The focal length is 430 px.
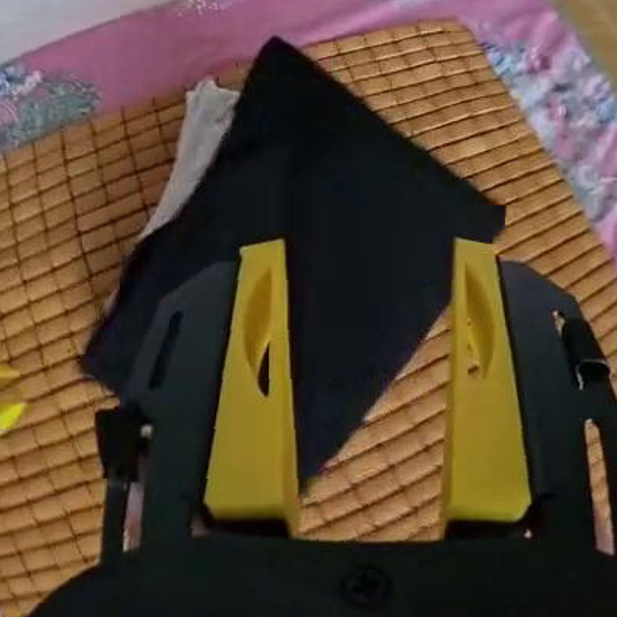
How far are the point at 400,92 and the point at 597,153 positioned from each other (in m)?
0.295

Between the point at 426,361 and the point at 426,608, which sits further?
the point at 426,361

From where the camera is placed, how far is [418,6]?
0.512m

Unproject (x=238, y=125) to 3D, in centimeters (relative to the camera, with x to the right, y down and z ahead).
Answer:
(-7.5, -18.4, 41.7)

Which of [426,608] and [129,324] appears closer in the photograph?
[426,608]

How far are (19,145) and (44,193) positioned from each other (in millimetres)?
89

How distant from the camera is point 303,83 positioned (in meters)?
0.437

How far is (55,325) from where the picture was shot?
0.421 meters

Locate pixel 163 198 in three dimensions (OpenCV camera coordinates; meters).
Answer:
(-0.149, -0.108, 0.422)

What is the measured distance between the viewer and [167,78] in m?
0.475

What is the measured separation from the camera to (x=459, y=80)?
491 millimetres

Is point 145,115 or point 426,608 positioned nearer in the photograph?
point 426,608

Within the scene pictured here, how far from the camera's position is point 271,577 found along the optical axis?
0.167 feet

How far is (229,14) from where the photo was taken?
496mm

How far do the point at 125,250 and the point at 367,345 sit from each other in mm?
266

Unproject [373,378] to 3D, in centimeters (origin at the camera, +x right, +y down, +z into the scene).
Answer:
(5.9, 6.5, 39.9)

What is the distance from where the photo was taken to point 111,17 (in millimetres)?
484

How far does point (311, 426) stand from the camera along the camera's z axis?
1.252ft

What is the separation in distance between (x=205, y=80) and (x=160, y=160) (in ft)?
0.349

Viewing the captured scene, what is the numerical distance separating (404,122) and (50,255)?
433mm

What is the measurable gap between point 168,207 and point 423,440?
33.9 centimetres
